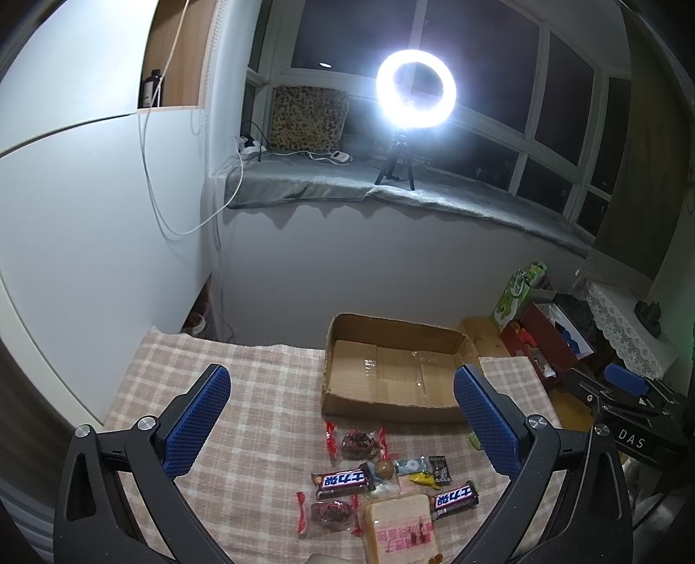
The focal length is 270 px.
[request] In terms of depth, which comes first from the camera: the spot at [444, 309] or the spot at [459, 244]?
[reply] The spot at [459, 244].
[request] Guess how far the spot at [298, 450] is from the lens. I need it in centimeters.
[reply] Approx. 31.2 centimeters.
[request] Estimate the camera's range to the spot at [465, 174]. I need it in centimeters.
[reply] Approx. 141.0 centimeters.
[request] Please tell me the depth of the spot at [542, 171] as seen from the camera. I need it in centimeters.
[reply] Approx. 136.2 centimeters.
[request] Judging from the image, how far is the spot at [298, 450] from the spot at [512, 253], in centimeters?
[reply] Approx. 94.8 centimeters.
